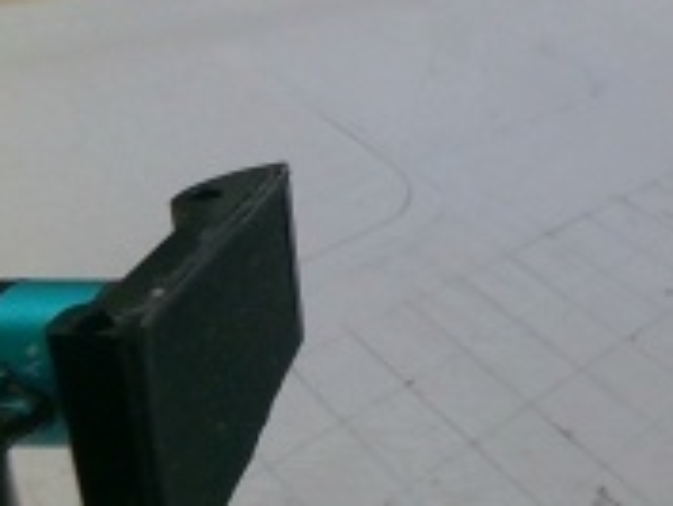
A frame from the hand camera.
depth reading for point (x=39, y=431) = 8.2 cm.
point (x=416, y=408) observed depth = 20.5 cm.
point (x=404, y=420) depth (from camera) = 20.2 cm.
point (x=579, y=47) z distance from camera = 39.5 cm.
